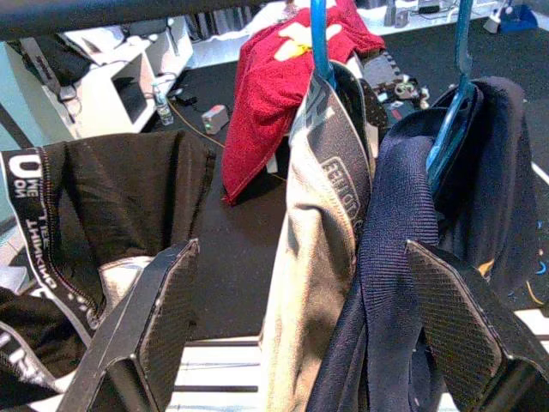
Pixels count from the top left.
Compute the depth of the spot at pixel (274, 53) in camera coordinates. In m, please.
It's 1.079 m away.
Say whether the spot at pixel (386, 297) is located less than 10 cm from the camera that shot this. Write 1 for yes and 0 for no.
0
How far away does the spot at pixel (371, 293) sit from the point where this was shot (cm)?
Somewhere near 12.9 cm.
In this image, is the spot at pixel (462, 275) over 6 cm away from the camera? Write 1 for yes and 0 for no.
1
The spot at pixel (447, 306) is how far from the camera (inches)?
I'd say 3.4 in.
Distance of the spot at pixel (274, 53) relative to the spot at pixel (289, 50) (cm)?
Approximately 4.6 cm.
